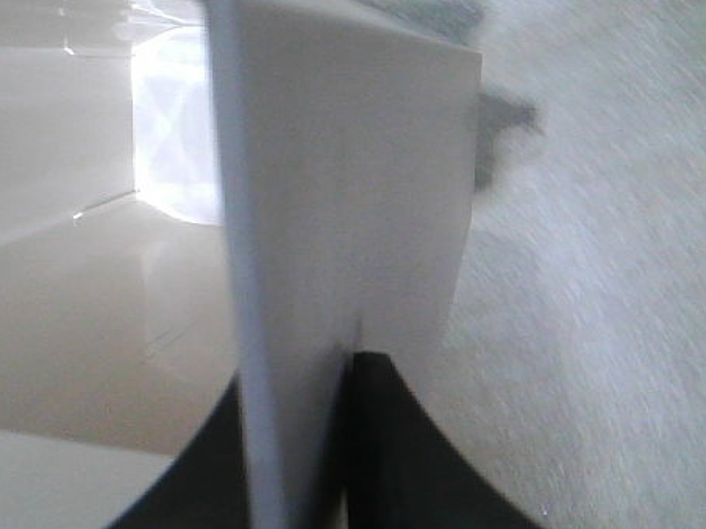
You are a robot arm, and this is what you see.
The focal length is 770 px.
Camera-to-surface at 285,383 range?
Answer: approx. 0.098m
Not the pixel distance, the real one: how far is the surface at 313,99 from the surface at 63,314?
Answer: approx. 0.386m
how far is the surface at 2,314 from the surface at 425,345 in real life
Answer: approx. 0.236m
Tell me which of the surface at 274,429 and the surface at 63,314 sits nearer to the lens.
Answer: the surface at 274,429
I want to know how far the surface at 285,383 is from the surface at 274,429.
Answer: approx. 0.006m
